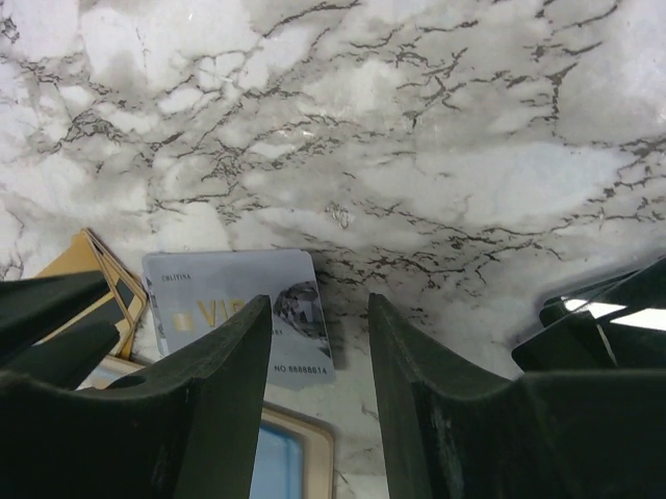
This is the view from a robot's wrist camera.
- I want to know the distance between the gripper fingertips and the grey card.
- About 6.3 cm
